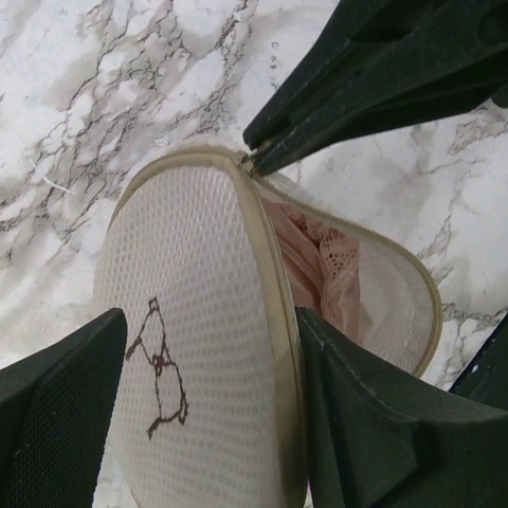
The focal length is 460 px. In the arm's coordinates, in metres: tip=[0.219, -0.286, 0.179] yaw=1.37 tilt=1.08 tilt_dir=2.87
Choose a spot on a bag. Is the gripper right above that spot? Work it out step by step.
Bag: pixel (211, 224)
Spot straight below the gripper: (207, 316)
Offset right in the image ≈ 0.000 m
Offset up in the image ≈ 0.030 m
Image right, in the arm's axes = (cos(yaw), sin(yaw)) = (cos(1.37), sin(1.37)) = (0.199, 0.980)
Image up, in the arm's axes = (-sin(yaw), cos(yaw)) = (-0.980, 0.199)
Move = offset right * image right + offset up * image up = 0.000 * (0.199, 0.980) + 0.030 * (-0.980, 0.199) = (-0.029, 0.006) m
New position = tip + move = (0.219, -0.286) + (-0.029, 0.006) = (0.190, -0.280) m
Length of the move = sqrt((-0.029)^2 + 0.006^2) = 0.030 m
Lined up (within 0.02 m)? 0.030 >= 0.02, so no
